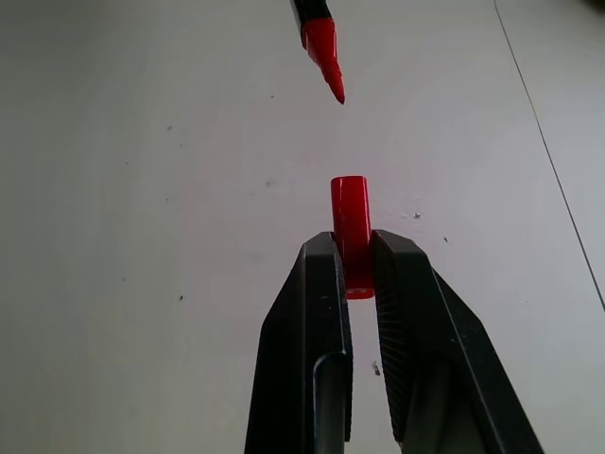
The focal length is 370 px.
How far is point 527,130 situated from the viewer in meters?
0.281

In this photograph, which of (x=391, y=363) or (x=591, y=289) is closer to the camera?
(x=391, y=363)

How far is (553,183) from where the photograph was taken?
260 mm

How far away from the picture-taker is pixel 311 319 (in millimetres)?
64

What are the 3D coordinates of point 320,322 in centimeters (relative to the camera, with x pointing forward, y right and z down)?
(6.3, 0.4, 1.6)

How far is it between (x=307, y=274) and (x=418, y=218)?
166 millimetres

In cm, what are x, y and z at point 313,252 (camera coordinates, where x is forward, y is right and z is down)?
(8.2, 0.4, 0.6)

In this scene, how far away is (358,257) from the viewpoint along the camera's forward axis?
95mm

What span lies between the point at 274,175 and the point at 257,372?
16.1cm

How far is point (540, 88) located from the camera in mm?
298

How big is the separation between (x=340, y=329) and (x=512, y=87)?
32.0 centimetres

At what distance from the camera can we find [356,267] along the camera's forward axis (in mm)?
94

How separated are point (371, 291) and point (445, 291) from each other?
0.084 ft

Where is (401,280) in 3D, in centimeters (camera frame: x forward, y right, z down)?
(7.1, 2.0, 1.0)

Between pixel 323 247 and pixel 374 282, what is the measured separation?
0.017 metres

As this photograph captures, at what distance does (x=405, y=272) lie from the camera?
0.240 feet

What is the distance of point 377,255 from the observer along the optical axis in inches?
3.59

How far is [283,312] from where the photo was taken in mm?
68

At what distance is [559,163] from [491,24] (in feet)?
0.519

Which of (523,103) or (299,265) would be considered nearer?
(299,265)
